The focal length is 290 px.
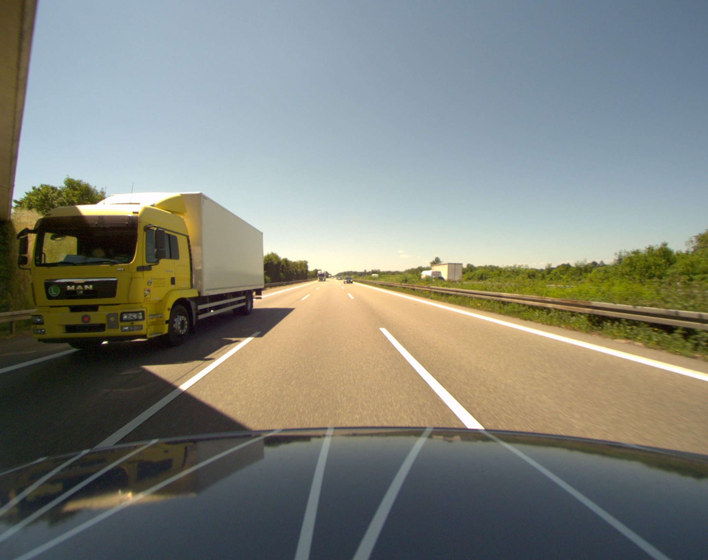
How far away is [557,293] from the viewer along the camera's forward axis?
34.3ft

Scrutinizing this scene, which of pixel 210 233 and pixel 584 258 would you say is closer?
pixel 210 233

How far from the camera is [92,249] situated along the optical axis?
6.61 meters

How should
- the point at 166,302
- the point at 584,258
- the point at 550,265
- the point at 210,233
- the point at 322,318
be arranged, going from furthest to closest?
1. the point at 550,265
2. the point at 584,258
3. the point at 322,318
4. the point at 210,233
5. the point at 166,302

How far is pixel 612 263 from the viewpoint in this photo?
3786 cm

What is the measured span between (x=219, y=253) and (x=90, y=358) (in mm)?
4257

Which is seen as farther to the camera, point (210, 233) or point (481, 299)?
point (481, 299)

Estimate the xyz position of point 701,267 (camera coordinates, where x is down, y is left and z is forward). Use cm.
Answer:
(-102, -2876, 2701)

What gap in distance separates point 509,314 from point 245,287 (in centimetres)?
989

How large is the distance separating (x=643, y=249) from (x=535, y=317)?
121ft

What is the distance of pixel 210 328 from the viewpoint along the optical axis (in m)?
9.59

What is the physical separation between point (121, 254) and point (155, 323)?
2.24m

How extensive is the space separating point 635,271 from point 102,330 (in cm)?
4341

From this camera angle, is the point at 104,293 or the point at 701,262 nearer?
the point at 104,293

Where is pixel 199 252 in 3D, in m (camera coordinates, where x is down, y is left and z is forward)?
(-0.75, 4.36, 7.84)

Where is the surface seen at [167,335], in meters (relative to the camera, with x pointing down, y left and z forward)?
(1.21, 4.13, 6.08)

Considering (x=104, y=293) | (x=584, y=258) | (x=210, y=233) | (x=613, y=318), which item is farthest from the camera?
(x=584, y=258)

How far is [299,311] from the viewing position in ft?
45.4

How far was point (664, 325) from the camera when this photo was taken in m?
6.16

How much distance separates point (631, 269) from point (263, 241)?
37652 mm

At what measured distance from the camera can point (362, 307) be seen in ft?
49.9

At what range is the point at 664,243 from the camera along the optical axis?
30515mm

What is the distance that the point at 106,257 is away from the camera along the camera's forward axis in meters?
6.56
